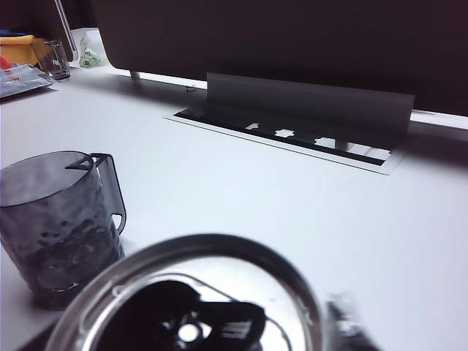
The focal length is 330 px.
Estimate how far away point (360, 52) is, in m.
0.448
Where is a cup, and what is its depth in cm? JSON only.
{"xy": [61, 197], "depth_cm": 21.2}
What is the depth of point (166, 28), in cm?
67.6
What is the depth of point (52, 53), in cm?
93.7
